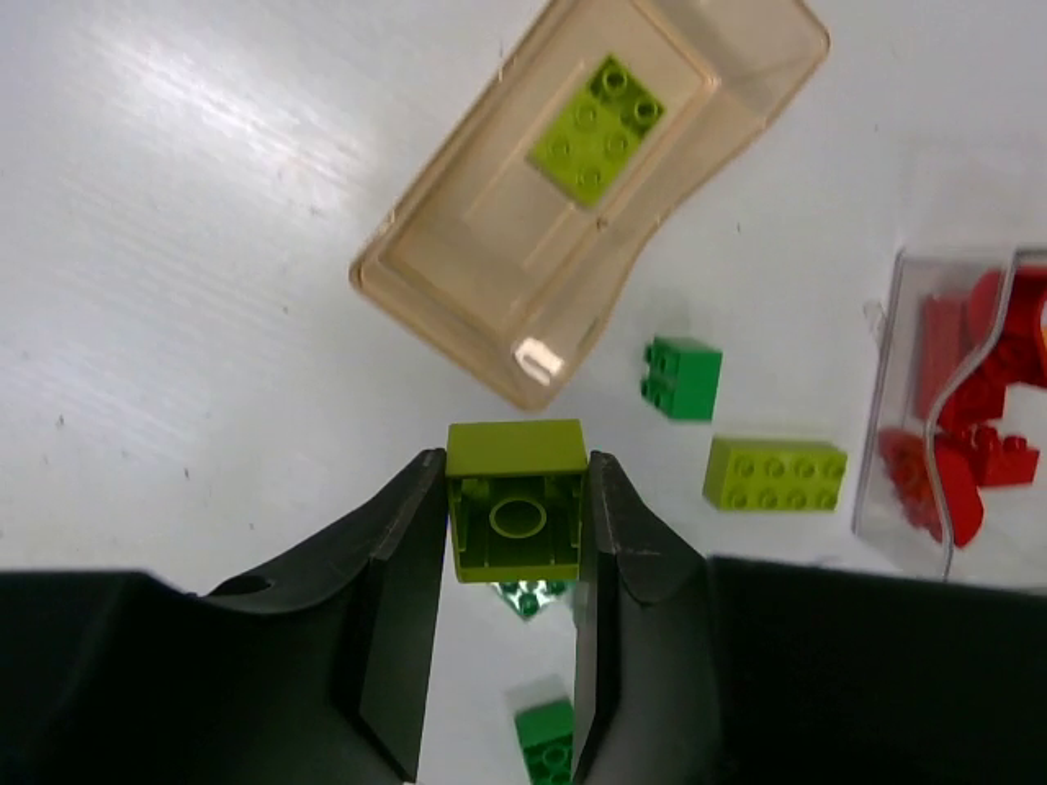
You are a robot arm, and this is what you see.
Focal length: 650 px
Q: Would a ruler show the green brick at (754, 475) as wider than 7 centimetres?
A: No
Q: Would a ruler show the long green lego at (586, 146) as wider than 2 centimetres?
A: Yes
Q: what depth is the square green lego at (681, 383) at
Use cm. Digits only.
A: 27.0
Q: Please report the distance between the lens and the green brick at (754, 475). Use cm. Digits only.
A: 30.2
Q: The long green lego at (586, 146), length end to end? Use cm. Digits only.
A: 5.1
Q: How far does the green brick at (754, 475) extend at its longest? Use cm. Digits only.
A: 6.5
Q: distance from camera to the long green lego at (586, 146)? Use cm. Digits only.
A: 24.1
